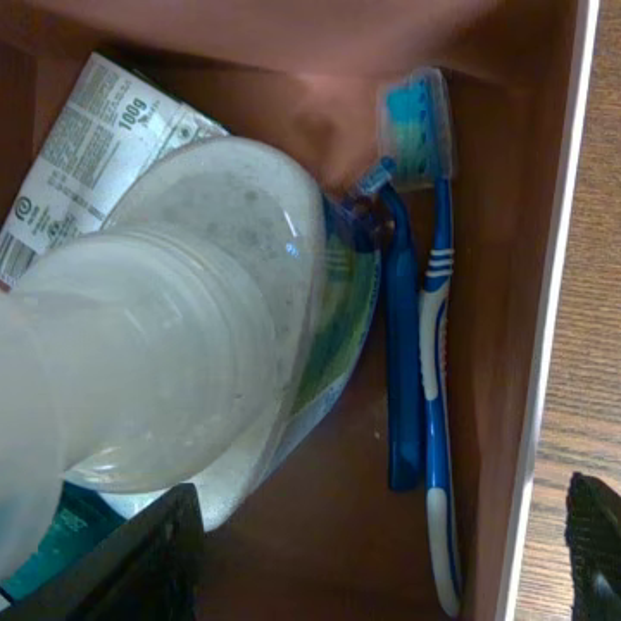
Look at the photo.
Q1. Is the blue toothbrush at (416, 137) located on the left relative to the gripper in this image?
A1. No.

Q2. State the up/down offset of the blue toothbrush at (416, 137) from the gripper's pointing line in the end effector's frame. A rough figure will do.
A2. 46 mm up.

Q3. What distance along the pointing axis separates the jaws from the blue toothbrush at (416, 137)? A rough figure will do.
A3. 121 mm.

